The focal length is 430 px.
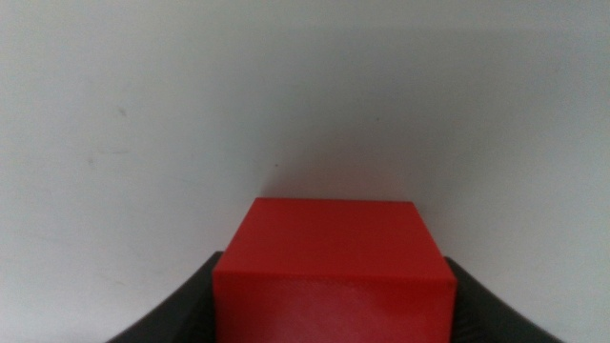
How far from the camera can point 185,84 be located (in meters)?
0.133

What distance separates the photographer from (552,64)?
128 mm

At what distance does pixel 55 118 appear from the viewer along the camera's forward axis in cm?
13.8

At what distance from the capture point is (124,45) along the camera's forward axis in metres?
0.132

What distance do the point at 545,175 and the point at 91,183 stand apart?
0.145 meters

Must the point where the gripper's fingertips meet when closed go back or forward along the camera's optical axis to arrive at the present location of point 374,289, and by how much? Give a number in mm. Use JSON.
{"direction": "back", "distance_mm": 31}

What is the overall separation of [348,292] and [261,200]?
0.179 feet

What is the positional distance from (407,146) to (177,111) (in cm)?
7.3

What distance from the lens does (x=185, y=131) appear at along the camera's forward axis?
13.7 centimetres

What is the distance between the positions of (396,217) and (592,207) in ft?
0.215

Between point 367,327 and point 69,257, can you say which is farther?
point 69,257

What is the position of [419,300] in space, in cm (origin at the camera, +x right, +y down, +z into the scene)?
(2.5, 2.6, 8.9)

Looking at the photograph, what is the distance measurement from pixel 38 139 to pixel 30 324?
0.068 metres

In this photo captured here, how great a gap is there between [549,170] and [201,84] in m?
0.111

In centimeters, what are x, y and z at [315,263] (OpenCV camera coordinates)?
(0.4, 2.0, 9.4)

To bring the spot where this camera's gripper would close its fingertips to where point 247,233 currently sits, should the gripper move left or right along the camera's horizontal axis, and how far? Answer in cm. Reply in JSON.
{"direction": "left", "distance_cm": 2.0}

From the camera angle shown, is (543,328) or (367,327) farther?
(543,328)

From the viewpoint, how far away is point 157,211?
143 mm

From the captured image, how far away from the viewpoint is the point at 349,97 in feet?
0.434

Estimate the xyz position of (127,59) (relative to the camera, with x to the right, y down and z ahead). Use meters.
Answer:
(-0.053, -0.035, 0.133)

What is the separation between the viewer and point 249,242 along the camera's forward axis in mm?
104

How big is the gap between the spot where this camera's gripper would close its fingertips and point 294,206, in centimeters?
2.7

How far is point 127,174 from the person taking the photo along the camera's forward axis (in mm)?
141

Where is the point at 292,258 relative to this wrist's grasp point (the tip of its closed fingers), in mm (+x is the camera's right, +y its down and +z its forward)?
(-9, -13, -23)
